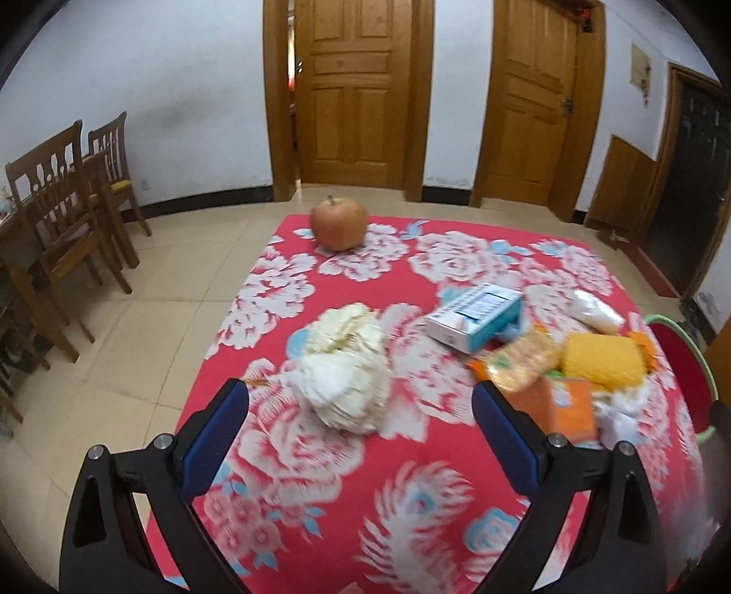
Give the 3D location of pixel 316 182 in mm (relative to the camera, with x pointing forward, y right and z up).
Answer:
(1978, -343, 915)

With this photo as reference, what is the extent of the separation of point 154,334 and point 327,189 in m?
1.52

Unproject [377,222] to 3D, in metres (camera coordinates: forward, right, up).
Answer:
(0.397, 0.022, 0.116)

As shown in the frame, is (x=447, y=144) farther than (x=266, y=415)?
Yes

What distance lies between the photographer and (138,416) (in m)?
0.67

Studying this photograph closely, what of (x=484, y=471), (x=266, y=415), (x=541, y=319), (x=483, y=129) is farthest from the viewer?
(x=483, y=129)

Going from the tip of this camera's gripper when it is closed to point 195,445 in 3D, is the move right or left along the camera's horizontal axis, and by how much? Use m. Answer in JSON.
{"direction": "left", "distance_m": 0.049}

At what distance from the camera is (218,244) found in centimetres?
139.9

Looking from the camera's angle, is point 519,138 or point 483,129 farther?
point 519,138

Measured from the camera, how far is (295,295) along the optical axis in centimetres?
27.9

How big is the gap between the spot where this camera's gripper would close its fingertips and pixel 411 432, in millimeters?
80

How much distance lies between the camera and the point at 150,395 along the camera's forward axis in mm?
734

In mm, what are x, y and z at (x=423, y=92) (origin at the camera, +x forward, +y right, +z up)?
(1269, 359, 1225)

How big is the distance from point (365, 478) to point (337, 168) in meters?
2.05

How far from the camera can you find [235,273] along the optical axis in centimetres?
121.2

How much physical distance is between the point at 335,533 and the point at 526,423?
0.13 metres

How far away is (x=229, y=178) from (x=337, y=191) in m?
0.78

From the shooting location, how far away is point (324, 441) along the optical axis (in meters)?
0.17

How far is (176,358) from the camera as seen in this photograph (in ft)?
2.81

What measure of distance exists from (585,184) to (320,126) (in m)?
2.10

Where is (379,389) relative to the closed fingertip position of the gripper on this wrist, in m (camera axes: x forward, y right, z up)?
(0.028, 0.010, -0.016)

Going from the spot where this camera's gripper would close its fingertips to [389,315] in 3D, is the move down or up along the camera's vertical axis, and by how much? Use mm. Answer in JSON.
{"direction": "up", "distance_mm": 23}

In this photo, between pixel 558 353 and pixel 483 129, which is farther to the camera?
pixel 483 129

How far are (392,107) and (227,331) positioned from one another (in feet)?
6.07

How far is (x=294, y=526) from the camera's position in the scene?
12.6 cm

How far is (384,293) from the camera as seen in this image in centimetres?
28.5

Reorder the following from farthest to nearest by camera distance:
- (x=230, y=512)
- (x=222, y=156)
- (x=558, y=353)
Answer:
(x=222, y=156)
(x=558, y=353)
(x=230, y=512)
